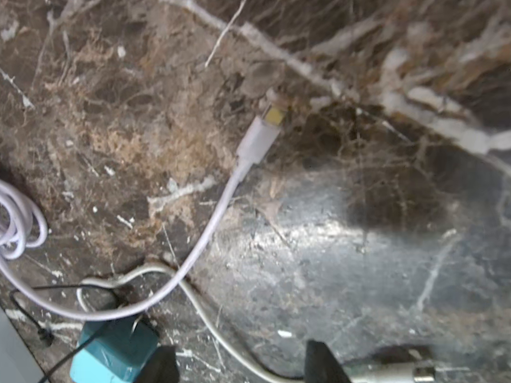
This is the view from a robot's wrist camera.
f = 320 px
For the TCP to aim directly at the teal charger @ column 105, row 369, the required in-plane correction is 3 inches left and 3 inches down.
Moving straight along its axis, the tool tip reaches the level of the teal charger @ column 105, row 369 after 2 inches.
